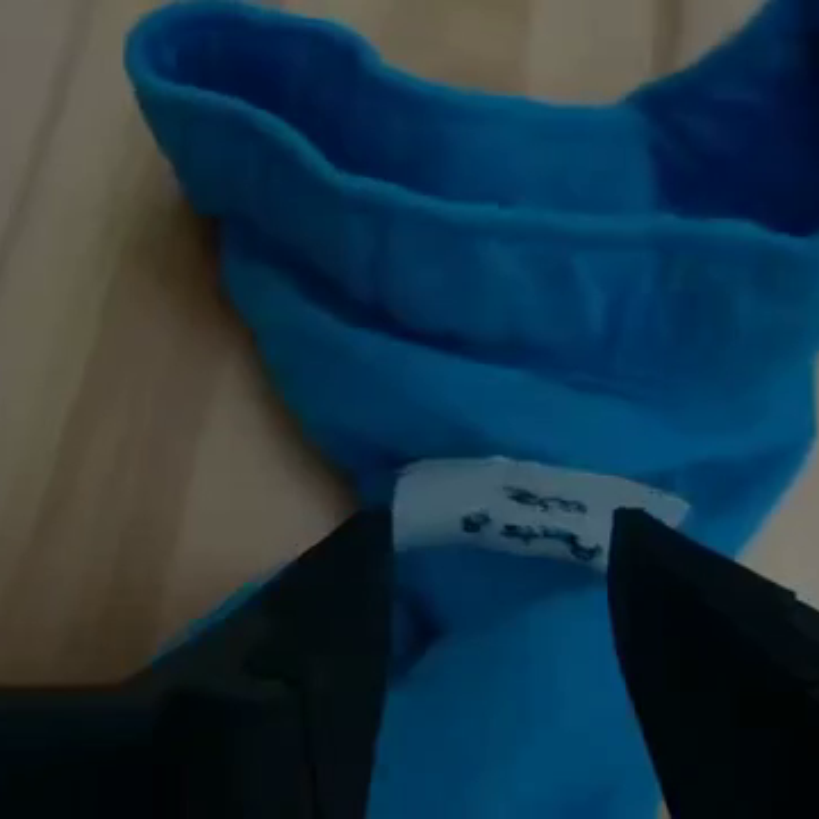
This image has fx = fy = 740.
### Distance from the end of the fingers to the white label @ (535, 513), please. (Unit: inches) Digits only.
1.5

